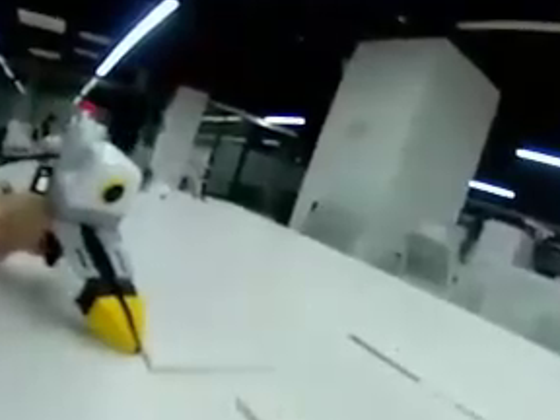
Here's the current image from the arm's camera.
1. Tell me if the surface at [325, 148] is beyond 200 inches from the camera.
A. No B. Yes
A. No
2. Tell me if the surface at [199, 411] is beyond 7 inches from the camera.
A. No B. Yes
B. Yes
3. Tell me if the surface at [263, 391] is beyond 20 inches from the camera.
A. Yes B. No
B. No
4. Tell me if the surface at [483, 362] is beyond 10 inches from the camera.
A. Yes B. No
A. Yes
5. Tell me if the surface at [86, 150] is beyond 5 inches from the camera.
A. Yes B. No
A. Yes
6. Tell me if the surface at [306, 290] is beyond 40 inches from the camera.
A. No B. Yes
A. No
